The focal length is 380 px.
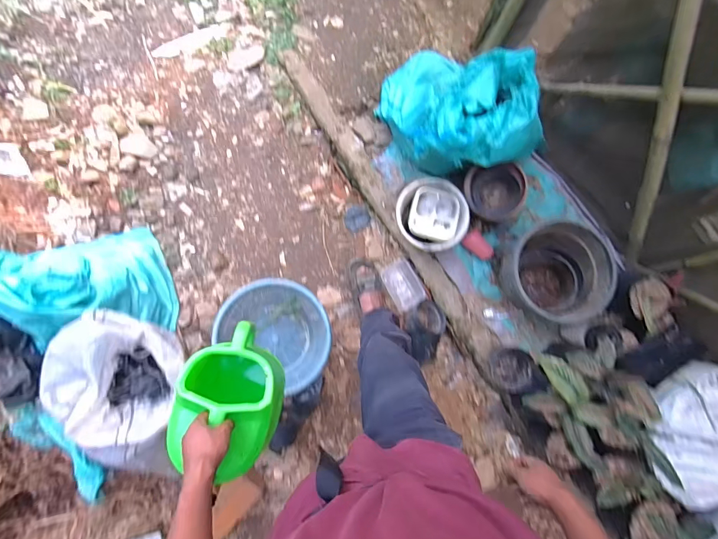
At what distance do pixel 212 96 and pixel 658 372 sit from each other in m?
1.928

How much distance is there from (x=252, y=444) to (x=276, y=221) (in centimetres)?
96.6

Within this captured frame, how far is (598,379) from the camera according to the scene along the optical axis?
3.860 ft

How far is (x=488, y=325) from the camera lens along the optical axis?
142.4 centimetres

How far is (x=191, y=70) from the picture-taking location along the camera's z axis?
5.236 feet

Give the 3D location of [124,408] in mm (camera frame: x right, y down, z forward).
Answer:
(-610, 362, 999)

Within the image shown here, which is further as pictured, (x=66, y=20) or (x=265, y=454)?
(x=66, y=20)

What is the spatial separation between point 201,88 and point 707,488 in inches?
88.50

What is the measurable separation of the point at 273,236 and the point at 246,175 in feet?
0.908

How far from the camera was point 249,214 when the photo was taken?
152.7 centimetres

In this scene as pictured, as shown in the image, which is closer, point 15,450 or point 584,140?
point 15,450

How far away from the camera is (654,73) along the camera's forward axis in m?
1.021

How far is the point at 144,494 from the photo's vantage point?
1.219m

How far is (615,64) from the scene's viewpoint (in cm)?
115.8

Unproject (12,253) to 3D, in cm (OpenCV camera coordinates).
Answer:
(-115.4, -5.4, 127.7)

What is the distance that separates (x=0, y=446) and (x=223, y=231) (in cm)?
92.2

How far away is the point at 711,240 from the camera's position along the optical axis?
1214 mm

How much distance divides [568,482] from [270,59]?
1995 millimetres

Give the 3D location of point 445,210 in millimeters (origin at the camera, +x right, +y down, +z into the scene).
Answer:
(302, -205, 1340)

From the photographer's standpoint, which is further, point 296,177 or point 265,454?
point 296,177

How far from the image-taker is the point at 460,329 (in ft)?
4.682
